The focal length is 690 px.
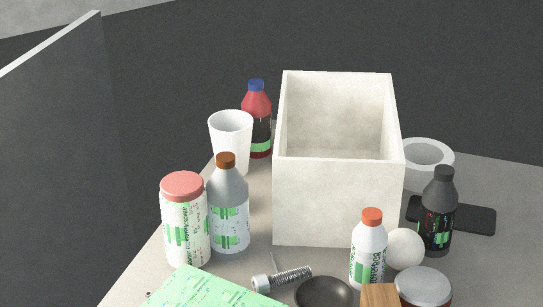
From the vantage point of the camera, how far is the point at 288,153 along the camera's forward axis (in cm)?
135.5

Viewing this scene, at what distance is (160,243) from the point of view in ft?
3.731

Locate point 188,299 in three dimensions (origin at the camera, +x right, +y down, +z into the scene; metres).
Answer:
(-0.119, 0.210, 0.986)

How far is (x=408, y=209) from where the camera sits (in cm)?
119.6

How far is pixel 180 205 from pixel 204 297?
136 millimetres

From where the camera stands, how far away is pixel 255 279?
102.2 centimetres

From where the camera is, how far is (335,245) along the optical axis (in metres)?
1.124

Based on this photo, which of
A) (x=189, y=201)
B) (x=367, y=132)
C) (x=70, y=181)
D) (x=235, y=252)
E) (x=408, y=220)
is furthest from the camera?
(x=70, y=181)

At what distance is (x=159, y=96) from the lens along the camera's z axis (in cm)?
281.9

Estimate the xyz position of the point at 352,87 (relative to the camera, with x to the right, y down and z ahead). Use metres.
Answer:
(0.152, -0.123, 1.290)

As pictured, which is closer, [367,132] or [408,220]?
[408,220]

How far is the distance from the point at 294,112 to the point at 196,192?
1.248 feet

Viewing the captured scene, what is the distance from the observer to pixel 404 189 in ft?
4.128

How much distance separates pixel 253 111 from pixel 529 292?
57.0 cm

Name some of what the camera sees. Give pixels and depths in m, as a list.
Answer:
- ball [404, 249]: 1.038 m
- cup [232, 139]: 1.229 m
- jar [185, 219]: 1.020 m
- bolt [278, 279]: 1.034 m

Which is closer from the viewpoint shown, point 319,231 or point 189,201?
point 189,201

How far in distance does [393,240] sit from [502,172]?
1.210 feet

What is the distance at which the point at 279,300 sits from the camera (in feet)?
3.367
